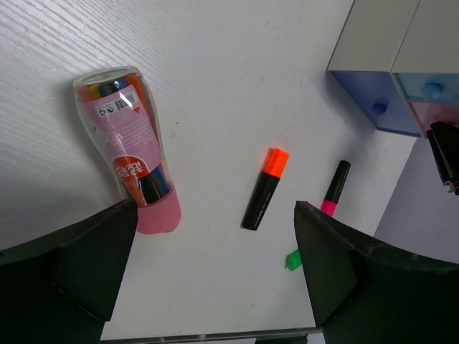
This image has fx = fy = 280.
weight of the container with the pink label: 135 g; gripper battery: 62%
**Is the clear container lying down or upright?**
It is lying down on its side.

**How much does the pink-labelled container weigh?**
135 g

**Determine the length of the orange highlighter located at (265, 188). Use centimetres.**
10.5

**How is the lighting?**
Rather dim

**Before the grasp: does the orange highlighter located at (265, 188) fit within a 4 cm grip aperture? (Y/N)**
Y

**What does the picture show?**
A gripper's dark fingers over a pale surface with a clear, pink-labelled container, a few black markers with bright ends, and a pale box-like object at the upper right.

